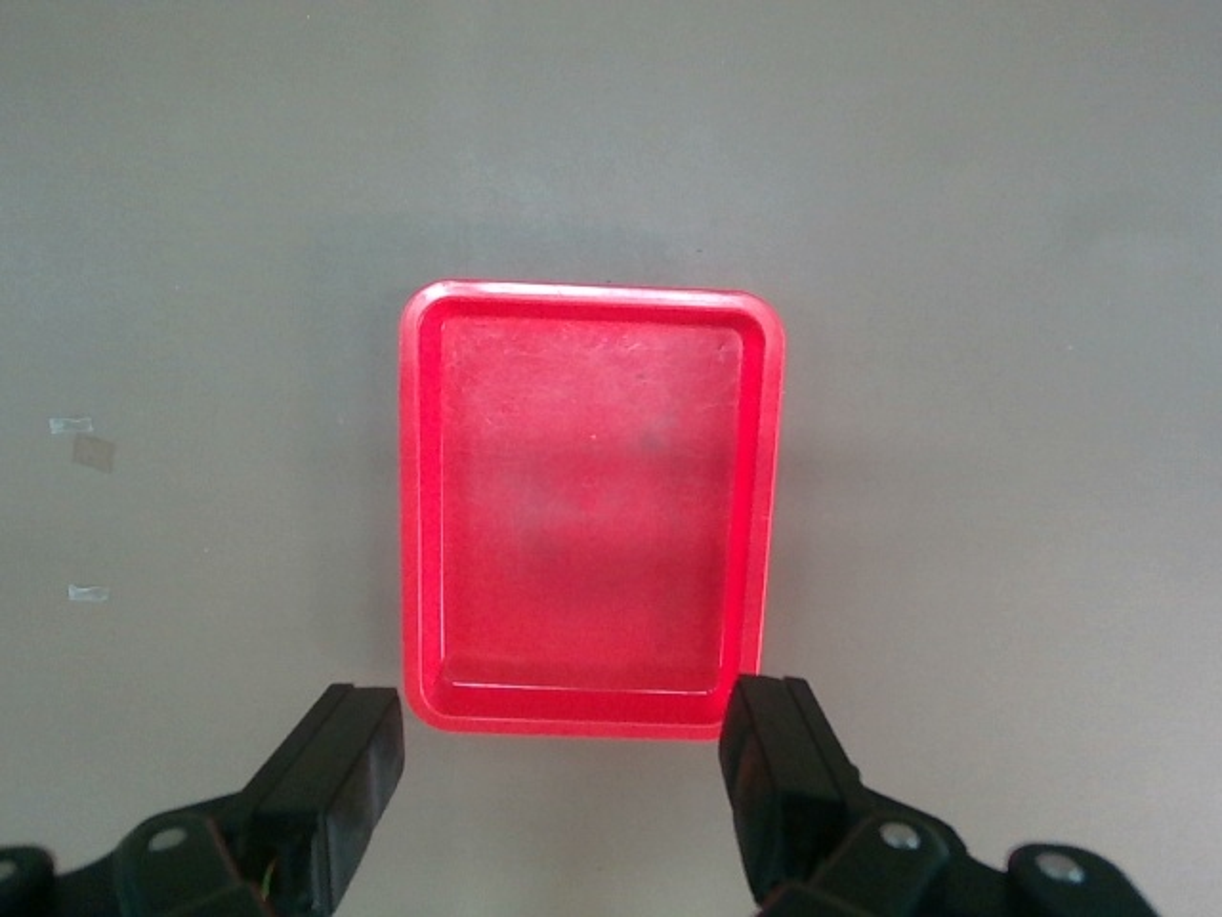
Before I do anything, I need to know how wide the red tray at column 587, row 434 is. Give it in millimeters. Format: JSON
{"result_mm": 262}
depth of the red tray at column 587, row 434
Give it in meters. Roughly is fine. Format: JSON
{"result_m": 0.54}
